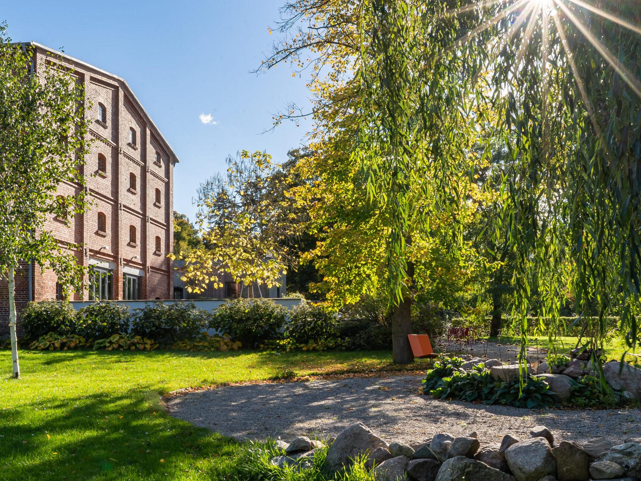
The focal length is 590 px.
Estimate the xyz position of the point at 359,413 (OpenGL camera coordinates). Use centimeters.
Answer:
(54, -242, -830)

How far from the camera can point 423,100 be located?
4.43m

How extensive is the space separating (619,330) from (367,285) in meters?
10.2

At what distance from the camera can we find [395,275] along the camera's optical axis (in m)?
5.03

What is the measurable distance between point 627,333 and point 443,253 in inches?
388

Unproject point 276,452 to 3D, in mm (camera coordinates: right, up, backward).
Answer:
(-408, -1941, -5450)

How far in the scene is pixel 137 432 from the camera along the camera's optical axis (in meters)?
6.83

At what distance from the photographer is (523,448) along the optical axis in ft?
14.1

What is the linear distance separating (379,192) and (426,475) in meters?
2.24

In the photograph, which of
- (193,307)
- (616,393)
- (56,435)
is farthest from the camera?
(193,307)

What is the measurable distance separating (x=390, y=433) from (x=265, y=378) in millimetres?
5738

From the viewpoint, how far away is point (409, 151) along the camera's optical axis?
4.73 m

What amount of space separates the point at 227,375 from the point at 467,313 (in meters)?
5.74

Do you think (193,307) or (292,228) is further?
(292,228)

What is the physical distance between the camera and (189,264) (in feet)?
73.6

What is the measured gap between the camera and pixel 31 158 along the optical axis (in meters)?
11.5

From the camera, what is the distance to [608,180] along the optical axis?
3.03 m

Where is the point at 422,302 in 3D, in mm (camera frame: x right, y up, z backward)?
(2807, -1701, -16214)

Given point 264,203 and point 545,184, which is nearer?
point 545,184

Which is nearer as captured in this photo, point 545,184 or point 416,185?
point 545,184

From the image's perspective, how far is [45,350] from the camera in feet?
59.1

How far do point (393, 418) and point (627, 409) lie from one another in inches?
138

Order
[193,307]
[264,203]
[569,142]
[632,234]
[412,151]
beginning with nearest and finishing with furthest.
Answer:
[632,234] → [569,142] → [412,151] → [193,307] → [264,203]
